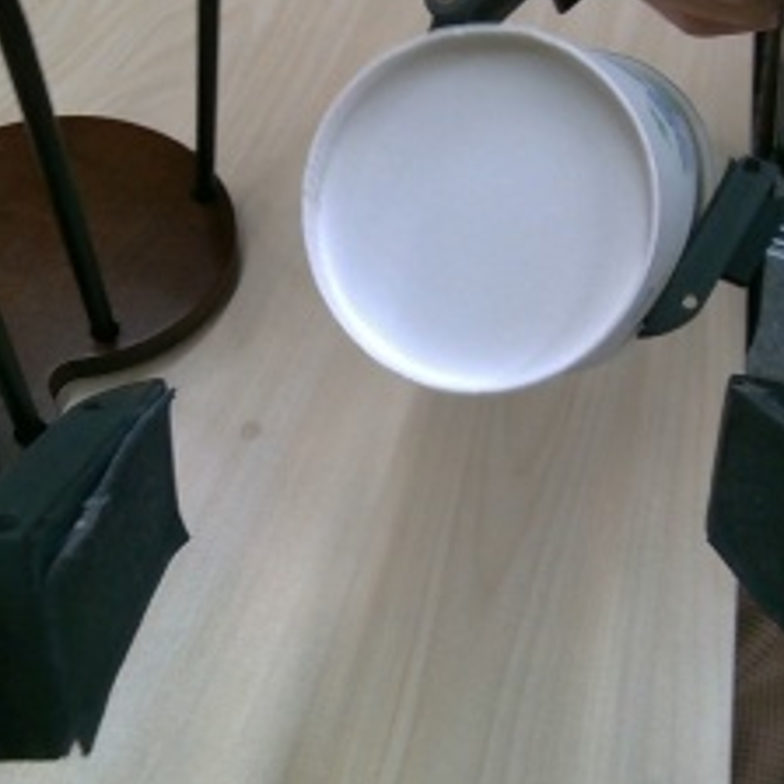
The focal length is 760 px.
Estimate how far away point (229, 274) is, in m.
0.249
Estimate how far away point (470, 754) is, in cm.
18.6
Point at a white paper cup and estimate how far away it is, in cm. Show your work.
Position in the image: (509, 169)
Opposite edges: (443, 387), (548, 35)
Apparent size = √((548 − 443)² + (387 − 35)²) = 367 px
True size ≈ 5.2 cm
Depth = focal length × true size / apparent size = 760 × 5.2 / 367 = 10.8 cm
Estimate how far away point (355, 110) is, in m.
0.116
